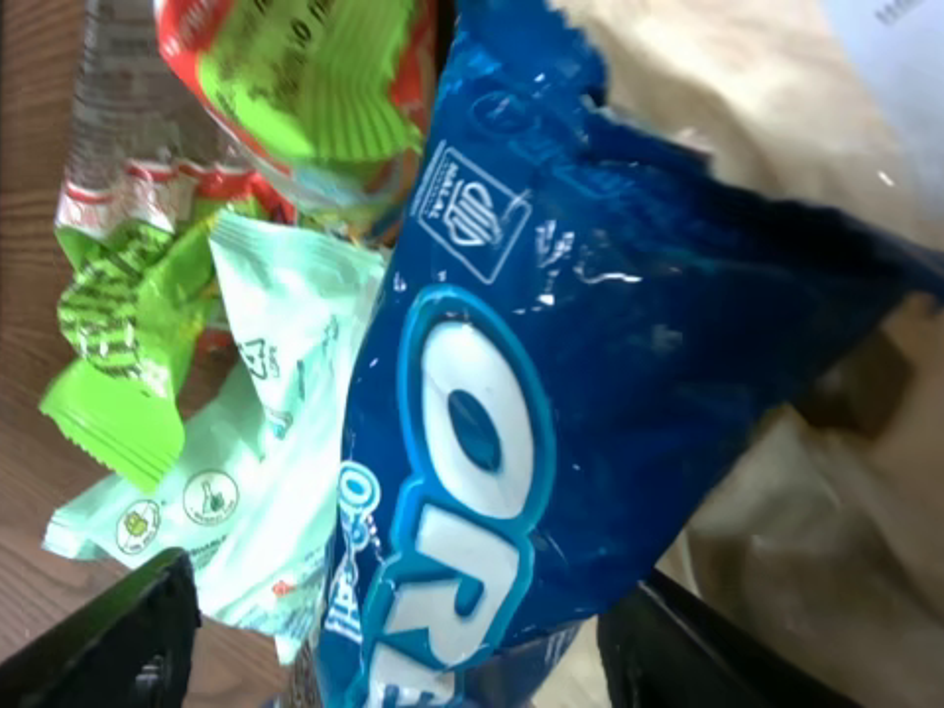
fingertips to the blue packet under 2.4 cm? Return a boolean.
false
